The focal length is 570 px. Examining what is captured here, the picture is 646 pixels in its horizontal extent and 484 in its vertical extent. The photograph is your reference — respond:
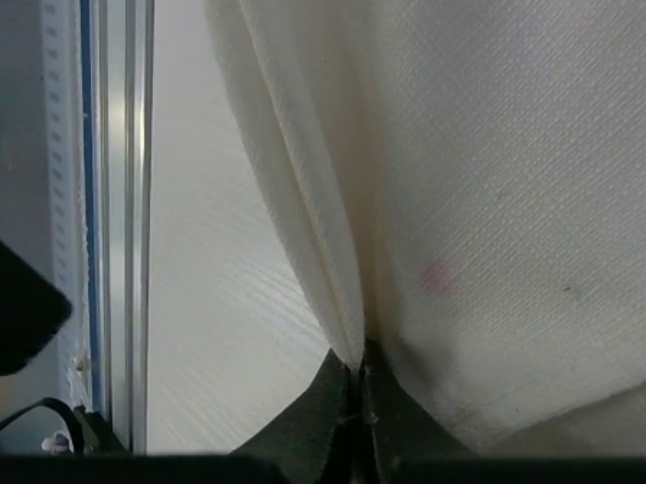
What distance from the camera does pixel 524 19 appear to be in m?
0.107

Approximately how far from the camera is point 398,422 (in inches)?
3.64

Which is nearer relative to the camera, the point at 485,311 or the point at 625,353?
the point at 625,353

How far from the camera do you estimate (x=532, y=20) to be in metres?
0.106

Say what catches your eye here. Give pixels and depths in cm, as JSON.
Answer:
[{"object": "napkin", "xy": [552, 153], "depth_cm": 10.4}]

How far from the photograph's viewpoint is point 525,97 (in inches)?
4.24

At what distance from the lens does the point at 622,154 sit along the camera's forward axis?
0.094 m

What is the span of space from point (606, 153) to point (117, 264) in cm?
24.9

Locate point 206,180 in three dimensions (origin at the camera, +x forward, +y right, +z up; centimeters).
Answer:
(21.2, -4.2, 2.2)

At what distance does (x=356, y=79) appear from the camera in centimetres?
14.5

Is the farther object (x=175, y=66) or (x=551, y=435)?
(x=175, y=66)

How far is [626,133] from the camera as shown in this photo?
9.3 centimetres

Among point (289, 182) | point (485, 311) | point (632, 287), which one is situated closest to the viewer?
point (632, 287)

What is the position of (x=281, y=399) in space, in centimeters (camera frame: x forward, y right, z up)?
(19.0, -1.4, -5.4)

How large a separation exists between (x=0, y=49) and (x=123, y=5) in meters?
0.209

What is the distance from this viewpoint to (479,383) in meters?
0.121

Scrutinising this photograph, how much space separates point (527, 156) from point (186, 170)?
14.9 centimetres

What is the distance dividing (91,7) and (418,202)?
214 millimetres
